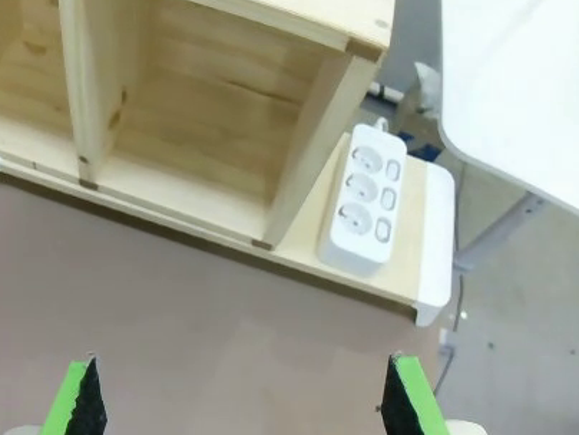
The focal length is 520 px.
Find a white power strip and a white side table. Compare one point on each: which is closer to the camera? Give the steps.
White power strip: pixel (363, 200), depth: about 54.1 cm
White side table: pixel (545, 88), depth: about 90.7 cm
Comparison: 54.1 < 90.7
Closer: white power strip
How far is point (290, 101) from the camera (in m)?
0.599
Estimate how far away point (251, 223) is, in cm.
53.0
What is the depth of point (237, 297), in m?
0.560
